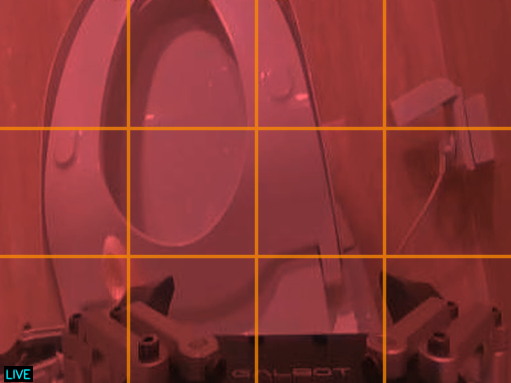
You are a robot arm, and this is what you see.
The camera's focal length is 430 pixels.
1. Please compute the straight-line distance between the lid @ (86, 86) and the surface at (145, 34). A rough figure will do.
0.11 metres
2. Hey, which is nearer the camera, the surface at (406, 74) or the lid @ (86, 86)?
the lid @ (86, 86)
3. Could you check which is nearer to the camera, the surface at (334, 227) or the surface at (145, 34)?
the surface at (334, 227)
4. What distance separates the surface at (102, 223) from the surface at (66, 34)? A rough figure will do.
0.26 metres
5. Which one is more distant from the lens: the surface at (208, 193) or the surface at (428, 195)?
the surface at (428, 195)
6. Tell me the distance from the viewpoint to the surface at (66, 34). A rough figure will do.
0.65 metres
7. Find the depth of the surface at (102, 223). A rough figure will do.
0.55 metres
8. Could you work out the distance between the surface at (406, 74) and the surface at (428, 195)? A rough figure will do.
0.18 metres
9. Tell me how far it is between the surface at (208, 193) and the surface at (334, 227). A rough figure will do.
0.18 metres
